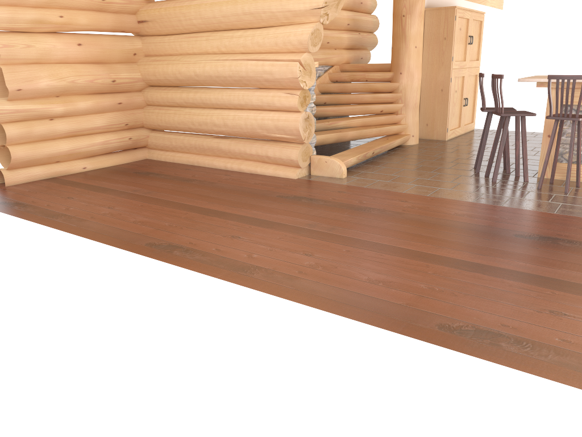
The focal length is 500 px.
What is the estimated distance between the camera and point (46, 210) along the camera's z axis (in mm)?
5601

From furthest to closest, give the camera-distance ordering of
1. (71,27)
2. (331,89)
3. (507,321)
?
(331,89) > (71,27) > (507,321)

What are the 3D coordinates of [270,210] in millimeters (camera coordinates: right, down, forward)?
(-217, -89, 5421)

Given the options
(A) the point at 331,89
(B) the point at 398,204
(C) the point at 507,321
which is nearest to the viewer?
(C) the point at 507,321

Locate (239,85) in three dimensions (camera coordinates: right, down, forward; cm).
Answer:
(-72, -187, 709)

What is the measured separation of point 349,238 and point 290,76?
2827 mm

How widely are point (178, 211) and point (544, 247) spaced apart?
11.7ft

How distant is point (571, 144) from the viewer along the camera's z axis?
576 cm

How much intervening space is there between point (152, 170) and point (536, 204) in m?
5.20

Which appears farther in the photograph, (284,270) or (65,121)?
(65,121)

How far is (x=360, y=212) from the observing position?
5.27m

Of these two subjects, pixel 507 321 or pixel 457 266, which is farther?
pixel 457 266

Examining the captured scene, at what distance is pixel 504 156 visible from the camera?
279 inches

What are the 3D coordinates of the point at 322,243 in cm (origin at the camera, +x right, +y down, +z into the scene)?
(28, 22, 441)

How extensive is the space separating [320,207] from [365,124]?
3713 millimetres

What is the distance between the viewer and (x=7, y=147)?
6915 mm

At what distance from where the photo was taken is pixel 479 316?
3.11 meters

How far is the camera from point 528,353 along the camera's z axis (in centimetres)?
272

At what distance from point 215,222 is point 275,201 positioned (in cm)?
96

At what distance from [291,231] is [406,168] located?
3.19 metres

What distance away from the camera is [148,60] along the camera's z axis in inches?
315

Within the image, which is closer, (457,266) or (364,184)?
(457,266)

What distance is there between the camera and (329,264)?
13.0 feet
